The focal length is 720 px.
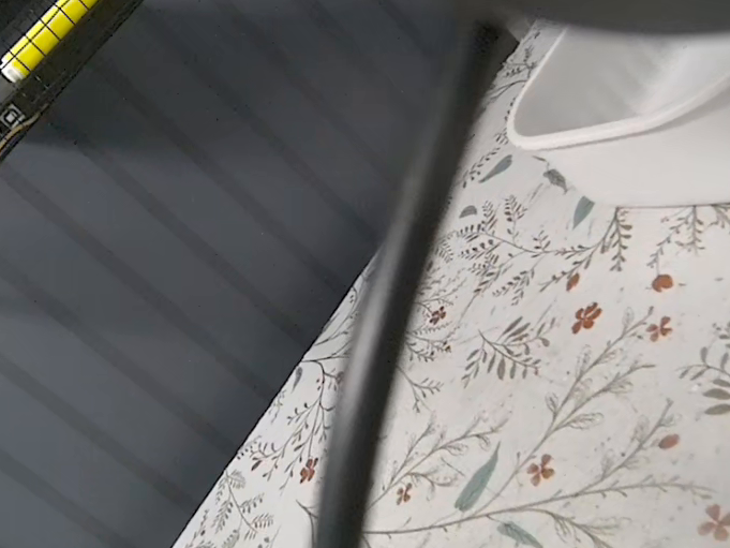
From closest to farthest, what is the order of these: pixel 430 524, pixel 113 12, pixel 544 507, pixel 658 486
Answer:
1. pixel 658 486
2. pixel 544 507
3. pixel 430 524
4. pixel 113 12

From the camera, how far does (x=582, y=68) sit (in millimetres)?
429

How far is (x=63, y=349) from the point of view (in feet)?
1.890

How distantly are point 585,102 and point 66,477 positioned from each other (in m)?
0.474

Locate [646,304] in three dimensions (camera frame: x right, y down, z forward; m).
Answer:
(0.125, 0.013, 0.334)

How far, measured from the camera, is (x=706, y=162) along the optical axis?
31.2 cm

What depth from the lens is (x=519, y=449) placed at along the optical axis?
1.097 ft

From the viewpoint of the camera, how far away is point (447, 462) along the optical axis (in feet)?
1.208

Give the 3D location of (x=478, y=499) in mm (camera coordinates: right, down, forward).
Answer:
(50, 96, 333)

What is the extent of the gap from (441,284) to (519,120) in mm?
135

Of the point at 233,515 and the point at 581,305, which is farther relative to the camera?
the point at 233,515

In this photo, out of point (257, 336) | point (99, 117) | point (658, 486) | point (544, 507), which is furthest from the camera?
point (257, 336)

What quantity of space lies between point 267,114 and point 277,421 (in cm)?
25.9

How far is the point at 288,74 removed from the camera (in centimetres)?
65.4

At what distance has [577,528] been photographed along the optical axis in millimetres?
283

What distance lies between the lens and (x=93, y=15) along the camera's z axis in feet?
1.434

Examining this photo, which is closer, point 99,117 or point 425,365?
point 425,365

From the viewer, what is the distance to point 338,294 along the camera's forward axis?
0.678 metres

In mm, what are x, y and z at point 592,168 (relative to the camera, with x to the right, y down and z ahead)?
(109, -48, 360)

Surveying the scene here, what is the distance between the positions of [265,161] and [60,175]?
6.88 inches

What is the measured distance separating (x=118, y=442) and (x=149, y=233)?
0.167 metres

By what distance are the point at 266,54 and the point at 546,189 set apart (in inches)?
11.84
